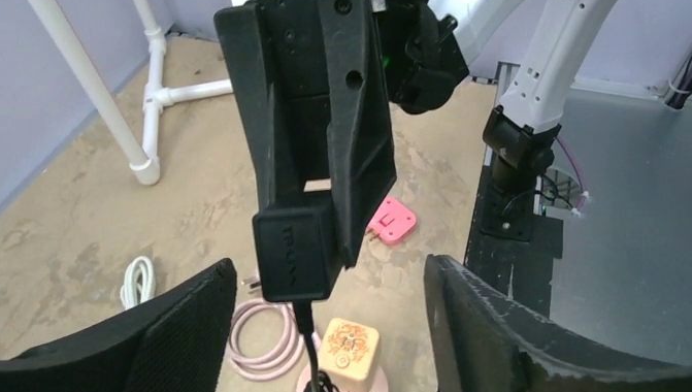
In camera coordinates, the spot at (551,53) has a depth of 0.463 metres.
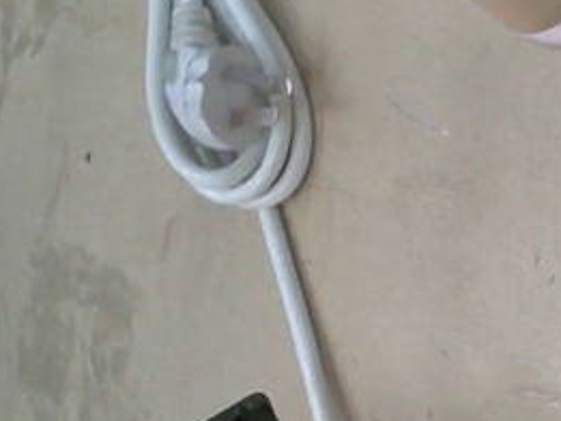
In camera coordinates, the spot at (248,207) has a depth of 0.347 metres.
